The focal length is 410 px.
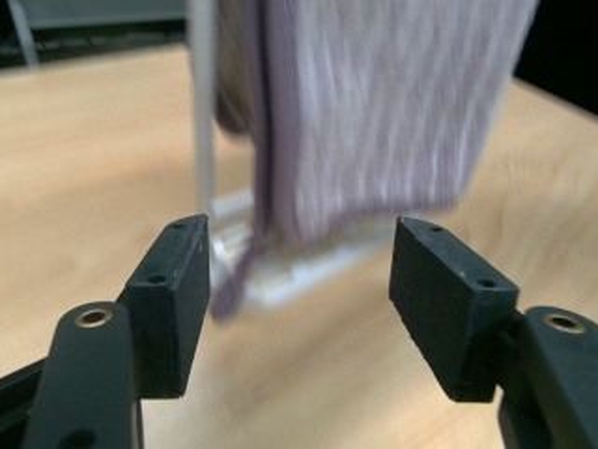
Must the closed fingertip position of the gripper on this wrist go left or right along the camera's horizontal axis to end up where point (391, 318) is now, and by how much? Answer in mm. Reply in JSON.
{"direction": "right", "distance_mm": 51}

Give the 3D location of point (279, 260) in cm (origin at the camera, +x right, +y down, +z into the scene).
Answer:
(-1.1, 2.0, 22.2)

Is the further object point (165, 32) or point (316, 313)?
point (165, 32)

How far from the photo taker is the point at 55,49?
169.8 centimetres

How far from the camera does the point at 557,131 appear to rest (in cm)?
42.4

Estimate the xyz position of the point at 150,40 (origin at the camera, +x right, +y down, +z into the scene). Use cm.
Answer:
(-71.1, -88.2, 187.7)

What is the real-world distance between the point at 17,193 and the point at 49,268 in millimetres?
70

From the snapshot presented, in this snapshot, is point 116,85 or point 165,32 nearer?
point 116,85

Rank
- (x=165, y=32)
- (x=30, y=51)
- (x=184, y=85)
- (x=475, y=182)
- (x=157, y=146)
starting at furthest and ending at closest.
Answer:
(x=165, y=32) > (x=30, y=51) > (x=184, y=85) > (x=475, y=182) > (x=157, y=146)

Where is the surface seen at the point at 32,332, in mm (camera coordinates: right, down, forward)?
(-127, 51, 182)

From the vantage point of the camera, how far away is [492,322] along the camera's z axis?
7.3 centimetres

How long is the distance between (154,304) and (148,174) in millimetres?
227

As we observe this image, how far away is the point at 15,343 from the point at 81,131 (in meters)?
0.177

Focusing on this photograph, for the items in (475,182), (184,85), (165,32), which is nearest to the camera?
(475,182)

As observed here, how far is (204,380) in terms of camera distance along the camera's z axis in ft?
0.599

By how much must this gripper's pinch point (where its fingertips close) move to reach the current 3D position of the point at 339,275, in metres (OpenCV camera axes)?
(0.024, 0.022, 0.126)

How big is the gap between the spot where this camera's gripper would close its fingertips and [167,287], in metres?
0.051

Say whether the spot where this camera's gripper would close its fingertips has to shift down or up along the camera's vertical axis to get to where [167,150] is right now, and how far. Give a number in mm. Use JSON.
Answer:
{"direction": "up", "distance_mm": 63}

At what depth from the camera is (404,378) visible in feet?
0.664

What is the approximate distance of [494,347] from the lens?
7.5 centimetres

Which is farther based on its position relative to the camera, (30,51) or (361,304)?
(30,51)

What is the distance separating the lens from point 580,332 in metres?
0.067

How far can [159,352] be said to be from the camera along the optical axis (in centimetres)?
7.1

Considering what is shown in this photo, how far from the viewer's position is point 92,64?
37.2cm

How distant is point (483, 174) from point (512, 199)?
0.031 m

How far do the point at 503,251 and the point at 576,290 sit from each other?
0.046m

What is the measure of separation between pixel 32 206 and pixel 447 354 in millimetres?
250
